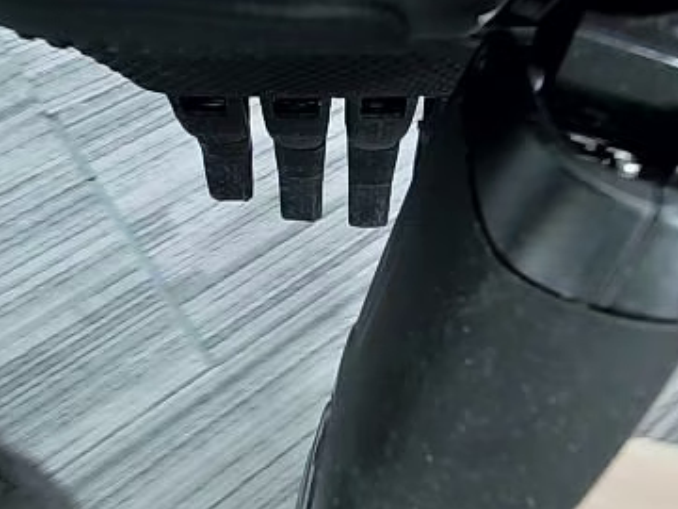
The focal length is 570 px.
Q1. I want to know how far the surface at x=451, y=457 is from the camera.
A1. 7.2 centimetres

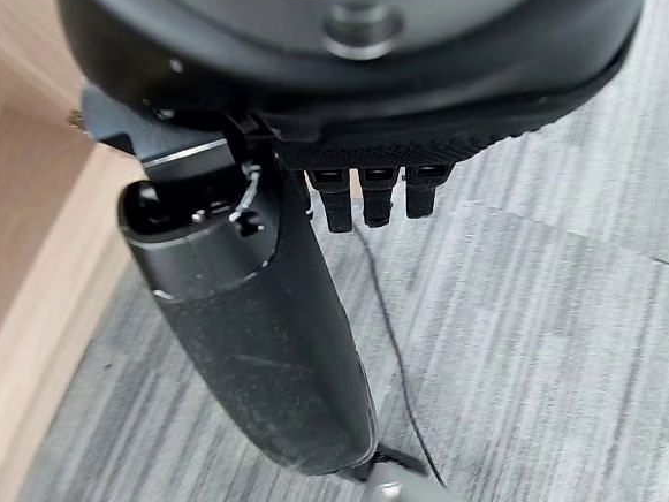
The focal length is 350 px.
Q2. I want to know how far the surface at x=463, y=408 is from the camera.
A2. 50.9 centimetres

